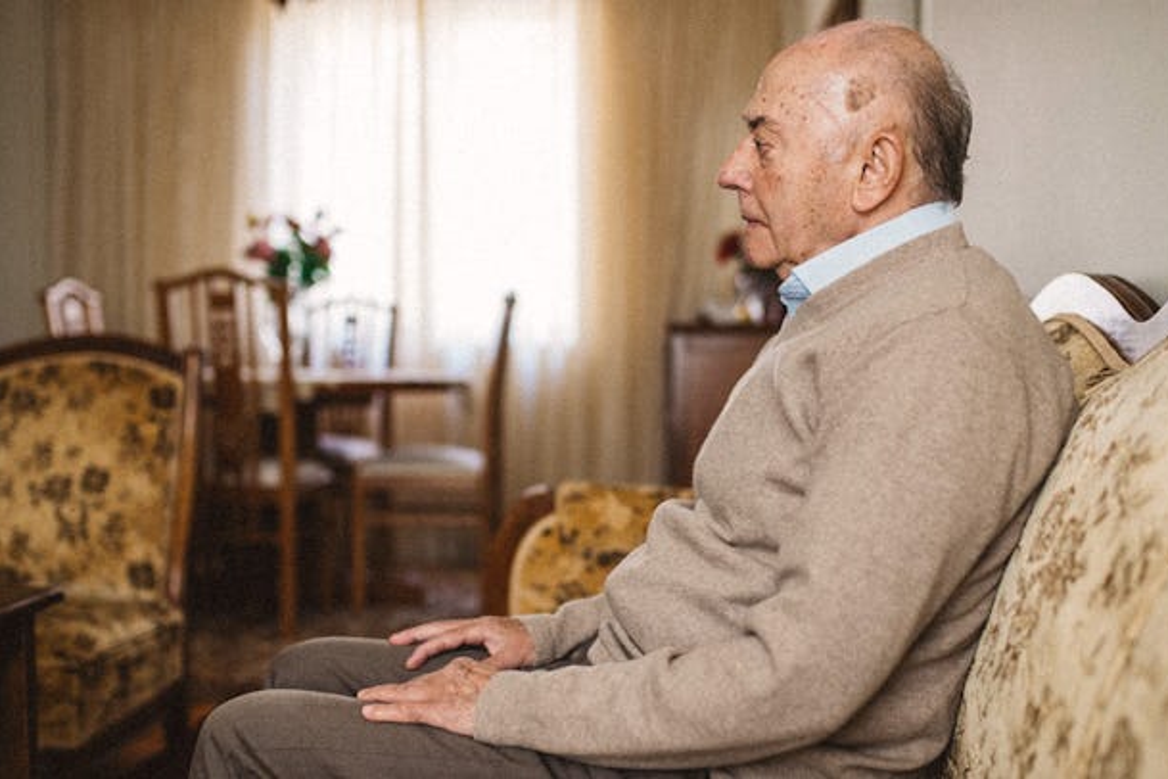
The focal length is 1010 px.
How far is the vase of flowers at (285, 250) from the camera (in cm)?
362.4
